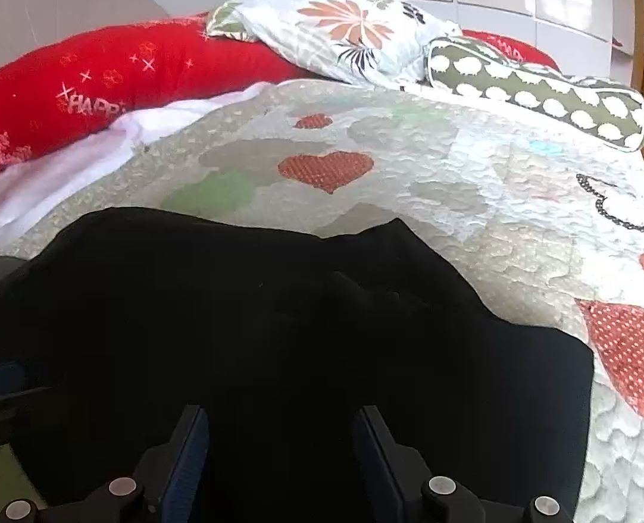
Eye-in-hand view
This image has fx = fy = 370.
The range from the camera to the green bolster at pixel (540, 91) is 47.5 centimetres.
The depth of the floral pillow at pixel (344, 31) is 59.1 centimetres.
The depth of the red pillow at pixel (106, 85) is 57.5 centimetres.
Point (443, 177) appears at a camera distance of 32.8 centimetres.
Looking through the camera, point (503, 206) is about 28.4 centimetres away.
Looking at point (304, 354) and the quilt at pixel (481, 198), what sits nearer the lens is point (304, 354).
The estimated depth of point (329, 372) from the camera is 14.6 centimetres.
